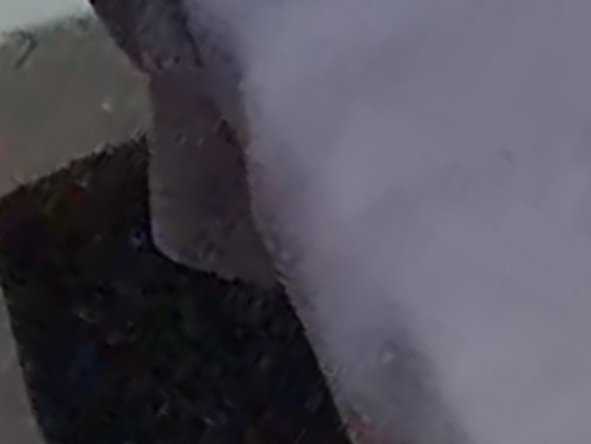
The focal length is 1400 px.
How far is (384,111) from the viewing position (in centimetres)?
38.7

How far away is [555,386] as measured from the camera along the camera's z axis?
36.3cm

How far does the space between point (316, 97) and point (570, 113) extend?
0.235ft

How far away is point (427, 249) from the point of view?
37.4 cm

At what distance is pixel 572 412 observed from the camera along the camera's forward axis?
0.361m

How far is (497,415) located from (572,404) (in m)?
0.020

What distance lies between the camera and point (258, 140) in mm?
391

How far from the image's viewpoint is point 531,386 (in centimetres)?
36.4

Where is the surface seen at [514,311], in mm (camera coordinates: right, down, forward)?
(58, 23, 370)

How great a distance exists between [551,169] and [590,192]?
12mm

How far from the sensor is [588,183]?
15.08 inches

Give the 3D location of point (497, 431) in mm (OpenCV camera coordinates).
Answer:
(51, 53, 360)

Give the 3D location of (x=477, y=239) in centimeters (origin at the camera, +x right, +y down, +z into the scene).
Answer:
(4.9, 0.5, 37.6)

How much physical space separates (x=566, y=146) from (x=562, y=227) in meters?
0.025

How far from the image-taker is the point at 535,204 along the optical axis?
0.379 m

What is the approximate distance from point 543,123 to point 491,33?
0.030m

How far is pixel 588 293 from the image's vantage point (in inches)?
14.62
